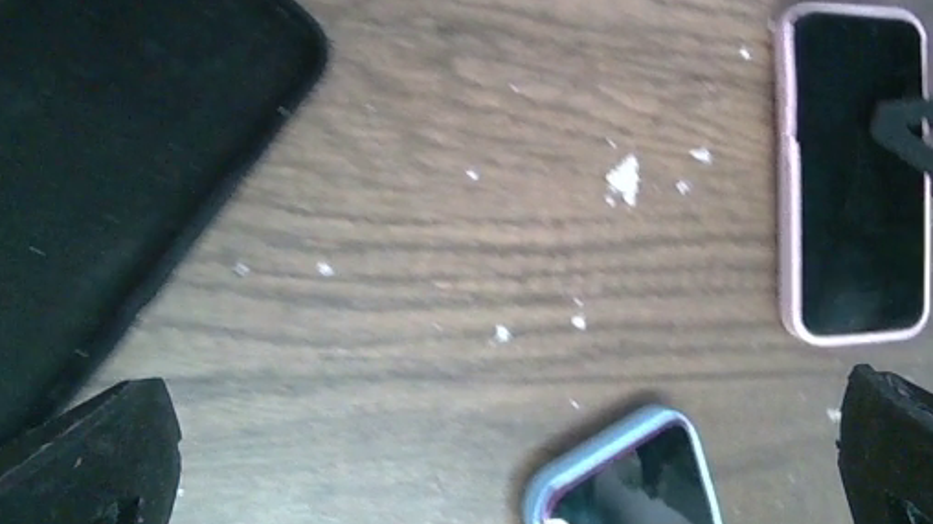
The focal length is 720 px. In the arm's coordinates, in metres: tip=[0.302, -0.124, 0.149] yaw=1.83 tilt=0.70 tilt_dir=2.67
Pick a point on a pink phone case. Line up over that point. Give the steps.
Pink phone case: pixel (783, 35)
Going straight down, the gripper lands at: (278, 302)
Error right in the image: about 0.220 m
Error up in the image: about 0.105 m
Image right, in the arm's axes = (cos(yaw), sin(yaw)) = (cos(1.83), sin(1.83)) = (-0.256, 0.967)
Image up, in the arm's axes = (-sin(yaw), cos(yaw)) = (-0.967, -0.256)
Move = error right * image right + error up * image up = 0.220 * (-0.256, 0.967) + 0.105 * (-0.967, -0.256) = (-0.158, 0.186) m
Goal = tip + move = (0.302, -0.124) + (-0.158, 0.186) = (0.144, 0.062) m
Distance to move = sqrt((-0.158)^2 + 0.186^2) = 0.244 m
Lined up already (within 0.02 m)? 0.244 >= 0.02, so no
